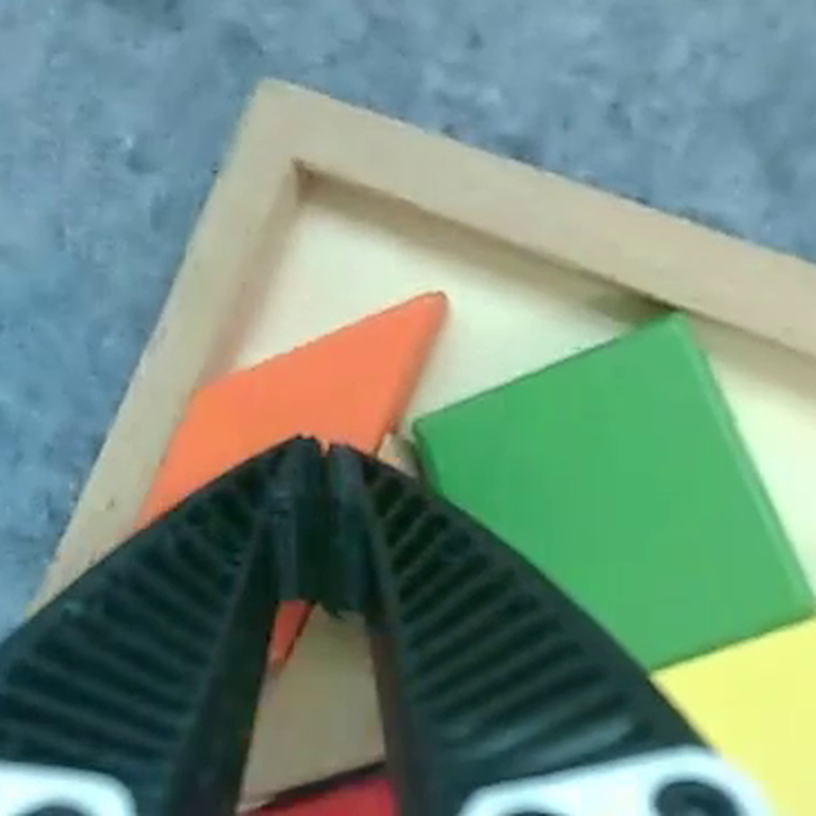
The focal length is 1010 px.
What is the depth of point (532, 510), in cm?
11.6
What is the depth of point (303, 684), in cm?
12.1
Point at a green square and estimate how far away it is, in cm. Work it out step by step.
Position in the image: (613, 489)
Edge pixels: (546, 368), (672, 663)
Size in the image = √((672 - 546)² + (663 - 368)²) = 321 px
True size ≈ 3.4 cm
Depth = focal length × true size / size in the image = 1010 × 3.4 / 321 = 10.7 cm
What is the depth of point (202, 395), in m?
0.131
